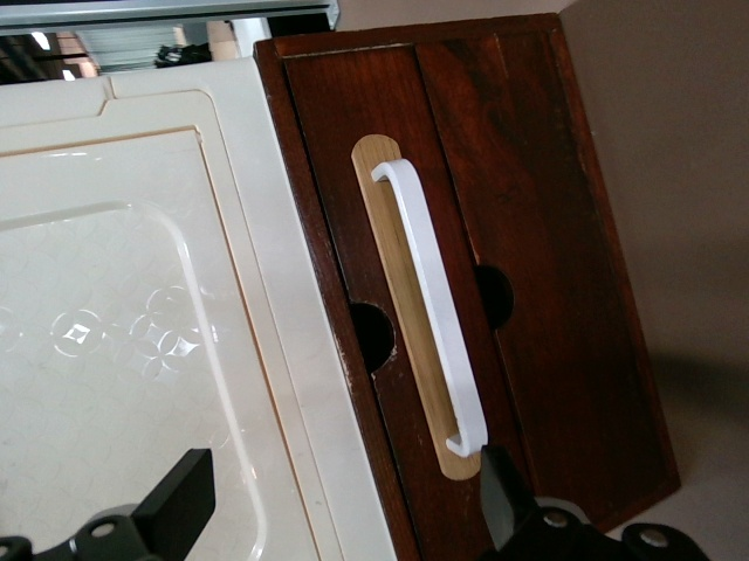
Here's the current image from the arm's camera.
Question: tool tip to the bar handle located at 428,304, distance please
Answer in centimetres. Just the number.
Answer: 9.4

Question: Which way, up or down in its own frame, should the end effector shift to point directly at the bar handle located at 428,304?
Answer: up

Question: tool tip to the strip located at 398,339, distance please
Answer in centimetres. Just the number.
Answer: 10.6

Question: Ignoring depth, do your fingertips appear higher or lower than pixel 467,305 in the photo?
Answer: lower

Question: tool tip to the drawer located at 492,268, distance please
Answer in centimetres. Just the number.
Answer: 15.9

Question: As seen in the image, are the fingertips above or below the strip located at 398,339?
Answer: below

